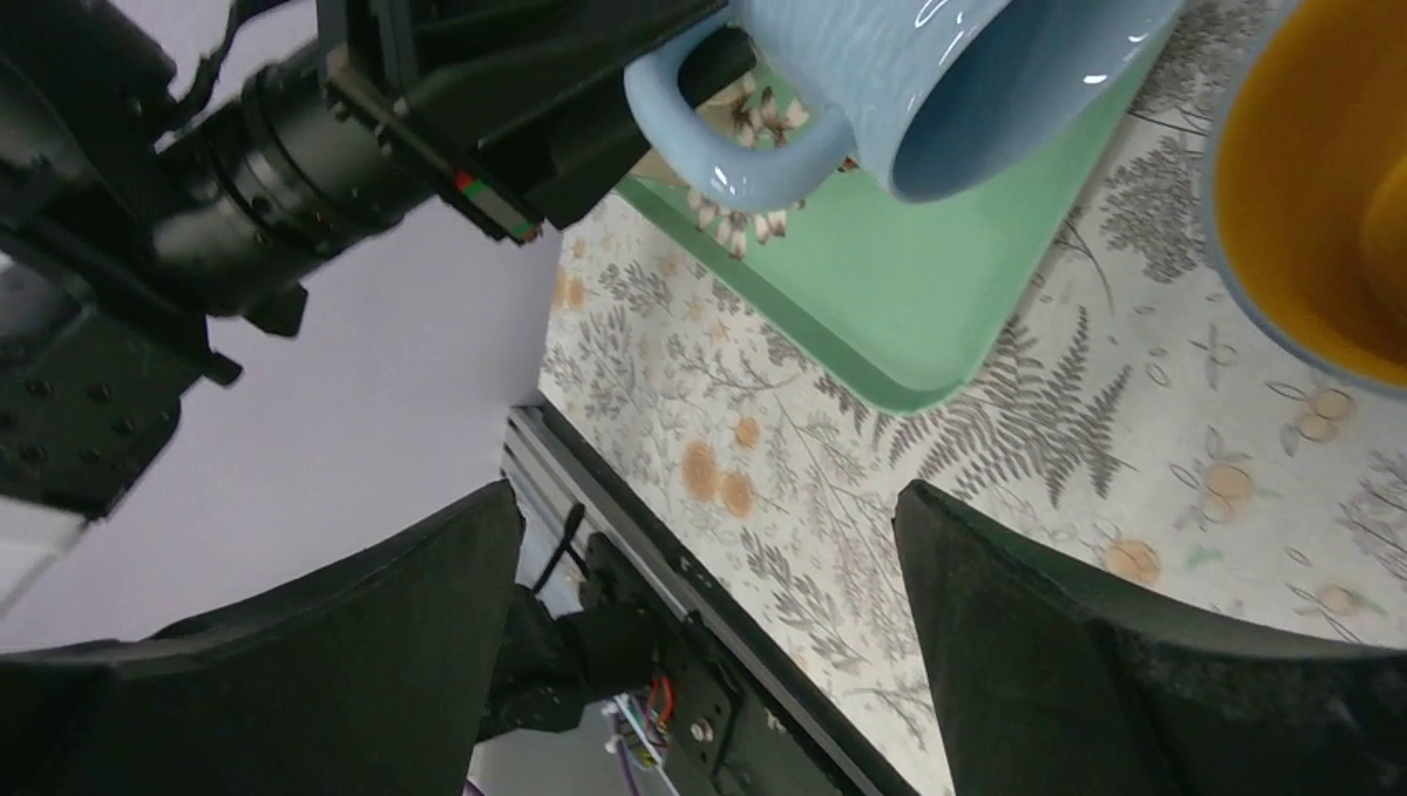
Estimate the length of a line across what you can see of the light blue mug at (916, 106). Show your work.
Physical span ≈ 12.0 cm
Edges: (631, 106), (1085, 106)
Apparent span = 1085 − 631 = 454 px
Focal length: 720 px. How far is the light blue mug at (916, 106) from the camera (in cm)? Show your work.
Depth = focal length × physical span ÷ apparent span = 720 × 12.0 ÷ 454 = 19.0 cm
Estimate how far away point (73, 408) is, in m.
0.220
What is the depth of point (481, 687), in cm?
12.4
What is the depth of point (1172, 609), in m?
0.080
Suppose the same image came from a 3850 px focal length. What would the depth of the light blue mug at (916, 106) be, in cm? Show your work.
Depth = focal length × physical span ÷ apparent span = 3850 × 12.0 ÷ 454 = 101.8 cm
